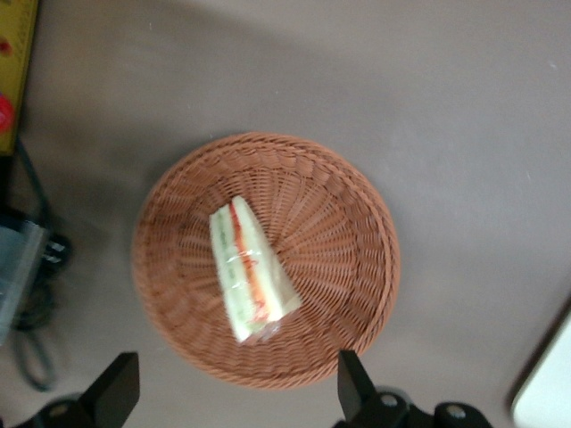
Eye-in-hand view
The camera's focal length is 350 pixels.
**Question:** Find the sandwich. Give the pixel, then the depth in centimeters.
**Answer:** (248,272), 33.4 cm

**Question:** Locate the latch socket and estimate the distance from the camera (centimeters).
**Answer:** Not in view

